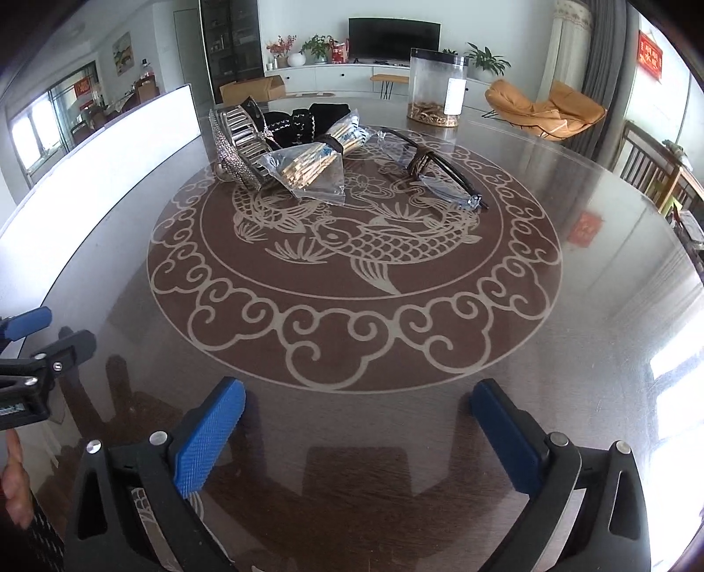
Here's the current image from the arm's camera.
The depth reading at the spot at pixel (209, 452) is 72mm.
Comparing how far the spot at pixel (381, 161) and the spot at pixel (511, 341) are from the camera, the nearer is the spot at pixel (511, 341).
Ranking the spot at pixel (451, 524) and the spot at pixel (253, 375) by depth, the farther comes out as the spot at pixel (253, 375).
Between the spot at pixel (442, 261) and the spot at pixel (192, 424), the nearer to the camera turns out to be the spot at pixel (192, 424).
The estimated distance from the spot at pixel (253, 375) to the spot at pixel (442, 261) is 126mm.
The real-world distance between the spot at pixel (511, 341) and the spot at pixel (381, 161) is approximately 203mm.
